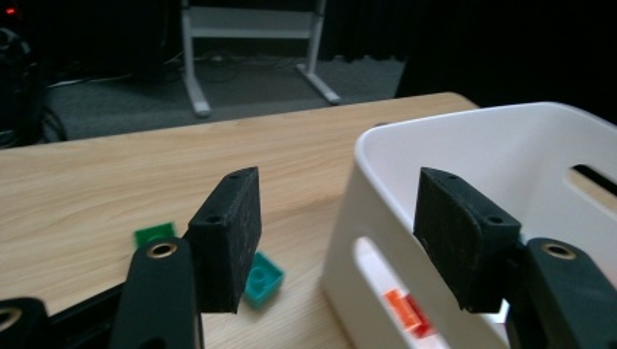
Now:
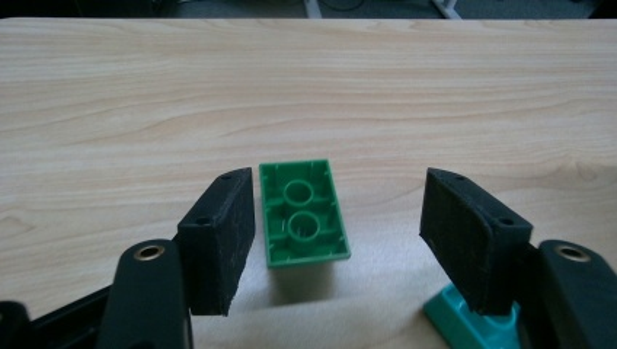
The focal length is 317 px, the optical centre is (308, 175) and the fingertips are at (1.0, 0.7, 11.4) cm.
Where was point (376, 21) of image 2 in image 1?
[214, 123]
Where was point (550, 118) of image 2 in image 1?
[315, 172]
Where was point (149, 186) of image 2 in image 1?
[62, 259]
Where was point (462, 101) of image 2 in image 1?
[264, 170]
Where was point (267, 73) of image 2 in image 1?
[136, 173]
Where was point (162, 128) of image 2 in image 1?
[64, 222]
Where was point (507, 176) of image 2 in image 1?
[286, 210]
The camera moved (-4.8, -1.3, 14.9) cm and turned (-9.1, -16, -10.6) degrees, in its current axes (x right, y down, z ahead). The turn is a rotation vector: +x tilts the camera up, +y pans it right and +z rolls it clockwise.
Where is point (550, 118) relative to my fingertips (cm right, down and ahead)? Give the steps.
In image 1: (315, 172)
Lens distortion: small
Corrected for the turn = (315, 172) rotated by (9.1, 16, 10.6) degrees = (412, 130)
Shift in x = 412 − 550 = -138 px
Pixels from centre = 412 − 308 = 104 px
Depth = (focal length × move right − pixels from centre × move ahead) / shift = (317 × (-4.8) − 104 × 14.9) / (-138) = (-1521.6 − 1549.6) / (-138) = -3071.2 / (-138) = 22.3 cm
Right of the camera ≈ 17.2 cm
Down from the camera ≈ -4.0 cm
Offset = (right, down, depth) − fingertips = (17.2, -4.0, 22.3) − (1.0, 0.7, 11.4) = (16.2, -4.7, 10.9) cm
Between the fingers? no
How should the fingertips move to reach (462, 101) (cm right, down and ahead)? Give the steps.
In image 1: (264, 170)
Lens distortion: small
Corrected for the turn = (264, 170) rotated by (9.1, 16, 10.6) degrees = (359, 119)
Shift in x = 359 − 462 = -103 px
Pixels from centre = 359 − 308 = 51 px
Depth = (focal length × move right − pixels from centre × move ahead) / shift = (317 × (-4.8) − 51 × 14.9) / (-103) = (-1521.6 − 759.9) / (-103) = -2281.5 / (-103) = 22.2 cm
Right of the camera = (x − centre x) × depth / focal length = (462 − 308) × 22.2 / 317 = 10.8 cm
Down from the camera = (y − centre y) × depth / focal length = (101 − 175) × 22.2 / 317 = -5.2 cm
Offset = (right, down, depth) − fingertips = (10.8, -5.2, 22.2) − (1.0, 0.7, 11.4) = (9.8, -5.9, 10.8) cm
Between the fingers? no
